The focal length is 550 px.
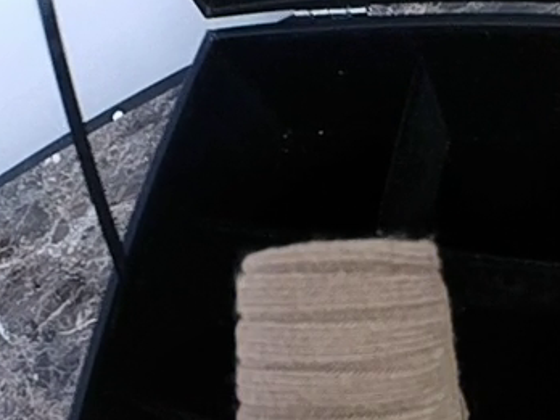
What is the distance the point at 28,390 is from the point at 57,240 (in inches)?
3.81

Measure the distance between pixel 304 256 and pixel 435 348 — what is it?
0.071ft

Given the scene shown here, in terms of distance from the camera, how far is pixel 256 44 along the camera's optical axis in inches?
8.74

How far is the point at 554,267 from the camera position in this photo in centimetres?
14.9

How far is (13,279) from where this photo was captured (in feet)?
1.147

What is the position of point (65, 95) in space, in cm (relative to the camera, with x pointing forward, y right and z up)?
(16.7, -6.9, 3.6)

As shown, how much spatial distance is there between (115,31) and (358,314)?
0.291m

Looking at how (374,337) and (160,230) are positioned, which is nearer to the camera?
(374,337)

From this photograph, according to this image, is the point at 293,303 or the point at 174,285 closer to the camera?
the point at 293,303

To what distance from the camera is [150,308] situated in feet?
0.670

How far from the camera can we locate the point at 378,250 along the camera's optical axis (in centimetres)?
7.1

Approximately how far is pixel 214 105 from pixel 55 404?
0.193 metres

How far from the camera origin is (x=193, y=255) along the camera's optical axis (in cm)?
22.0

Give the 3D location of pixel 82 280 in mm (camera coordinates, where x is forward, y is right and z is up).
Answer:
(315, -118, -41)

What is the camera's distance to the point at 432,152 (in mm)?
217

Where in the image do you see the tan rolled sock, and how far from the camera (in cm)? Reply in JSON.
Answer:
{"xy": [348, 401], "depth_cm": 6.7}

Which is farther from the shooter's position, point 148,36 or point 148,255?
point 148,36

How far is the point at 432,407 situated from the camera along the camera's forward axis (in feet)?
0.226
